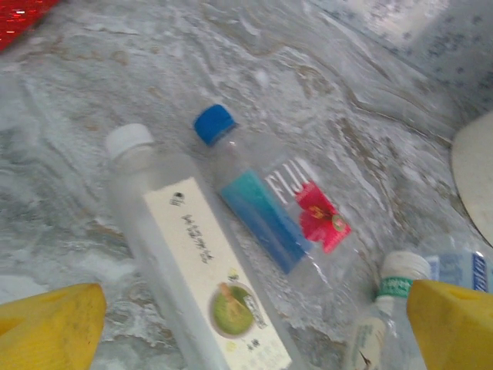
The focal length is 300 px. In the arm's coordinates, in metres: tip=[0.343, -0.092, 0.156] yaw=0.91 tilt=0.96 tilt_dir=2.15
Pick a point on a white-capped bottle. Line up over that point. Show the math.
White-capped bottle: at (202, 266)
Where the gripper would land: (189, 310)
Gap right in the image ~ 0.004 m
Gap up in the image ~ 0.022 m
Image right, in the arm's axes = (cos(yaw), sin(yaw)) = (cos(0.91), sin(0.91)) = (0.614, 0.790)
Image up, in the arm's axes = (-sin(yaw), cos(yaw)) = (-0.790, 0.614)
Move = gap right * image right + gap up * image up = 0.004 * (0.614, 0.790) + 0.022 * (-0.790, 0.614) = (-0.015, 0.017) m
Target = tip + move = (0.343, -0.092) + (-0.015, 0.017) = (0.328, -0.075) m
Length of the move = sqrt((-0.015)**2 + 0.017**2) = 0.023 m
Lined up before the move (within 0.02 m)? 0.023 >= 0.02, so no
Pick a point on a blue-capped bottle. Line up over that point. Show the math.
Blue-capped bottle: at (258, 204)
Where the gripper would land: (189, 310)
Gap right in the image ~ 0.046 m
Gap up in the image ~ 0.071 m
Image right, in the arm's axes = (cos(yaw), sin(yaw)) = (cos(0.91), sin(0.91)) = (0.614, 0.790)
Image up, in the arm's axes = (-sin(yaw), cos(yaw)) = (-0.790, 0.614)
Move = gap right * image right + gap up * image up = 0.046 * (0.614, 0.790) + 0.071 * (-0.790, 0.614) = (-0.028, 0.080) m
Target = tip + move = (0.343, -0.092) + (-0.028, 0.080) = (0.315, -0.012) m
Length of the move = sqrt((-0.028)**2 + 0.080**2) = 0.085 m
Lined up before the move (within 0.02 m)? 0.085 >= 0.02, so no
